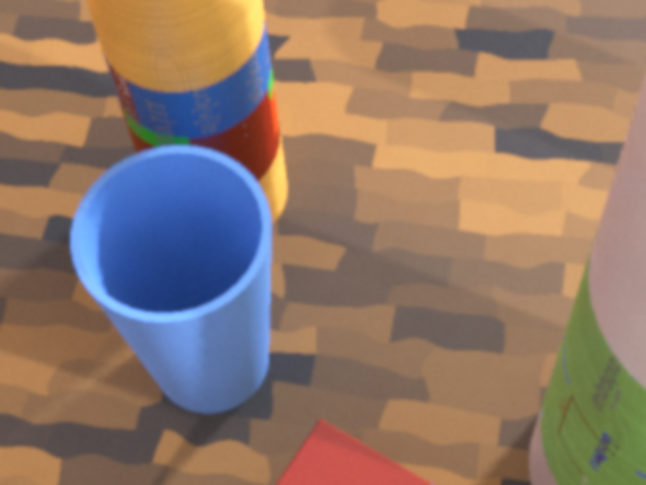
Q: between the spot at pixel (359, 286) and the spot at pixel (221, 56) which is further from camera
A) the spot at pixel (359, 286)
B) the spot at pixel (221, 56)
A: A
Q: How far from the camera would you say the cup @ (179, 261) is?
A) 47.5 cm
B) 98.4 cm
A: A
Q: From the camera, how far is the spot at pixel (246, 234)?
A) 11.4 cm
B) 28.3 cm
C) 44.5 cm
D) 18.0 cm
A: C
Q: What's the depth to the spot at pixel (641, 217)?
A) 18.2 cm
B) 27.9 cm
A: B
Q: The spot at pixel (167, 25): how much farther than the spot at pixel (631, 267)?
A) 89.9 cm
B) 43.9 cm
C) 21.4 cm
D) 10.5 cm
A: D
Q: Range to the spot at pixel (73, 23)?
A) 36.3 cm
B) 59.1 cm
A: B
